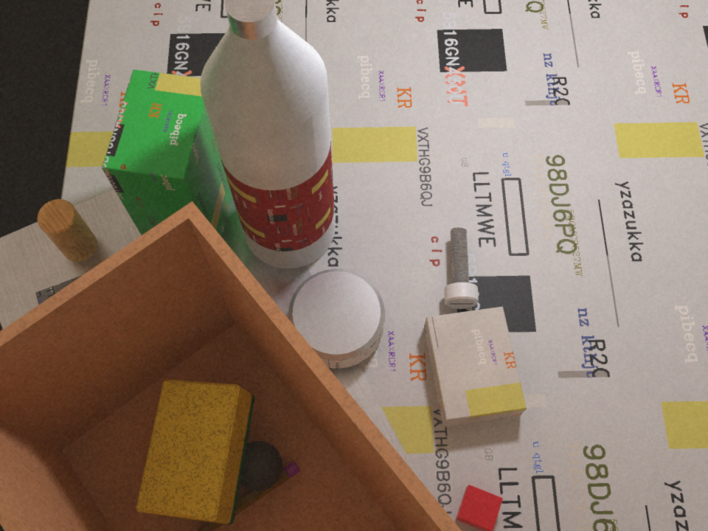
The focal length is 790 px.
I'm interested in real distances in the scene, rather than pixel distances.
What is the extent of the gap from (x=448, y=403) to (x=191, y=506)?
0.225m

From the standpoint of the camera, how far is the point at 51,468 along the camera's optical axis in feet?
1.965

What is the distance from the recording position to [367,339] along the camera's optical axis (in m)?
0.680

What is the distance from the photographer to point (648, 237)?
757mm

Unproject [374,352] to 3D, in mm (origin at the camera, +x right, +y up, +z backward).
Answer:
(18, -79, -714)

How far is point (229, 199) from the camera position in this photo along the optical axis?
2.510 ft

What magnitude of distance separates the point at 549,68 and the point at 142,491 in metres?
0.577

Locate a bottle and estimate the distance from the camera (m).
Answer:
(273,134), 0.530 m

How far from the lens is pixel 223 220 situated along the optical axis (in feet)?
2.462

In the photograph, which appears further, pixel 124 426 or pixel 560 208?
pixel 560 208

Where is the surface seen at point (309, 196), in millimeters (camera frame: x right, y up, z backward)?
(-36, 55, -629)

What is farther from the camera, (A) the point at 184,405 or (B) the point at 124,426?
(B) the point at 124,426

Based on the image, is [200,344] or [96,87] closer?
[200,344]

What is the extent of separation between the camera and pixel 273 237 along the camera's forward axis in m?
0.681

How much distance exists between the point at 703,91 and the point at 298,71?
1.665 feet

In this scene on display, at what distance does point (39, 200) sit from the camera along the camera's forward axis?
67.22 inches

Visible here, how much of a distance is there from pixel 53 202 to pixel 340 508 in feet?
1.196

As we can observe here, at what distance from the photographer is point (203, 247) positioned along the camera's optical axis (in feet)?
1.810

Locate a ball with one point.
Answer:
[261, 466]
